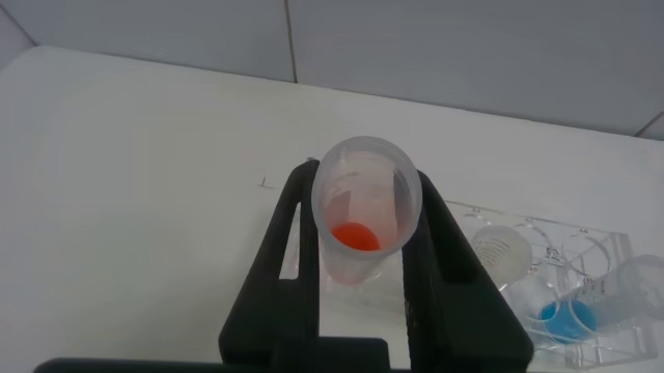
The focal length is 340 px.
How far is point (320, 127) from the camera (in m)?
0.391
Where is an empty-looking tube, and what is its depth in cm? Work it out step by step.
Position in the image: (501, 252)
Edges: (489, 226), (520, 278)
Apparent size = √((520 - 489)² + (278 - 226)²) = 61 px
Physical size ≈ 3.2 cm
Depth = focal length × physical size / apparent size = 340 × 3.2 / 61 = 17.8 cm
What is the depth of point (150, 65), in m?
0.461
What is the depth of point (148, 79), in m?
0.448
